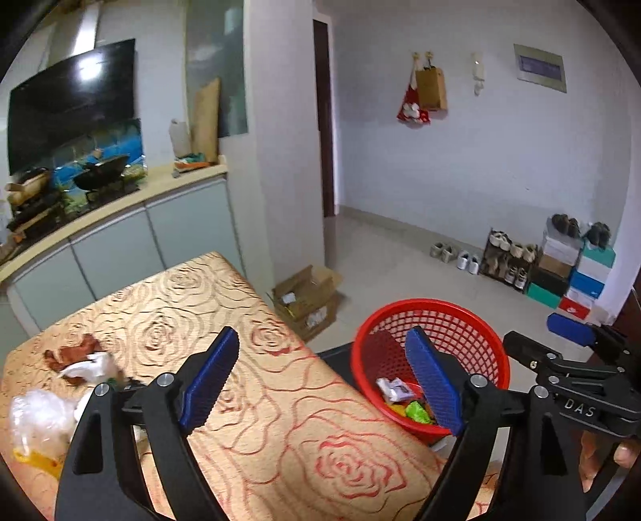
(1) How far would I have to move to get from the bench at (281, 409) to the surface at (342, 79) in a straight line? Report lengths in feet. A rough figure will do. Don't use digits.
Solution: eight feet
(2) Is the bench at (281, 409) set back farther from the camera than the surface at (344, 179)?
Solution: no
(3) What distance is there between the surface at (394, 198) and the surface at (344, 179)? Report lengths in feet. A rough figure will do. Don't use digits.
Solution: two feet
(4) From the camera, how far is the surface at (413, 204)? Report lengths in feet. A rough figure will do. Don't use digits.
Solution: six feet
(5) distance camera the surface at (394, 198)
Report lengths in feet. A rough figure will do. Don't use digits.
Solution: seven feet
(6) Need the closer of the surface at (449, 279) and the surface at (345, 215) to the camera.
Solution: the surface at (449, 279)
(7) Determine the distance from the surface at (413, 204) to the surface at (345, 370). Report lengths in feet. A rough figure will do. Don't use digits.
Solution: six feet
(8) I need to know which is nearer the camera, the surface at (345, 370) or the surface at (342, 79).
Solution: the surface at (345, 370)
